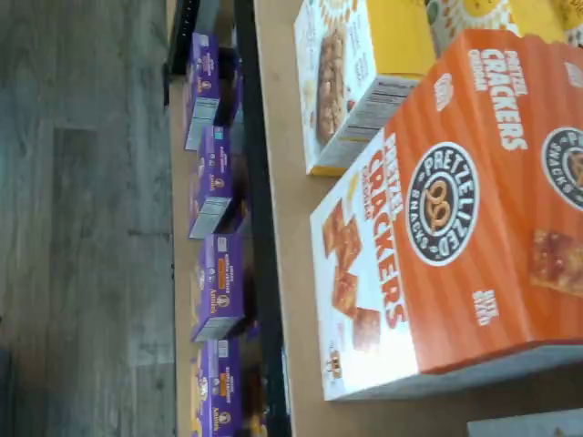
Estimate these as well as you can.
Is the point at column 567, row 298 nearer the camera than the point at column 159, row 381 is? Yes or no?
yes

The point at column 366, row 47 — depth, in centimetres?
roughly 34.1 cm

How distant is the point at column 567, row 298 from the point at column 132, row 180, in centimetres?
roughly 106.5 cm

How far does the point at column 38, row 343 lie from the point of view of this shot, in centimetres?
roughly 98.7 cm

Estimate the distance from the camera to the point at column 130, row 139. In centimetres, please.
roughly 119.4 cm

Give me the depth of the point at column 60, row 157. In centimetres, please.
roughly 113.1 cm

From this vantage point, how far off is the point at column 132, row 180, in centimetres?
roughly 115.9 cm

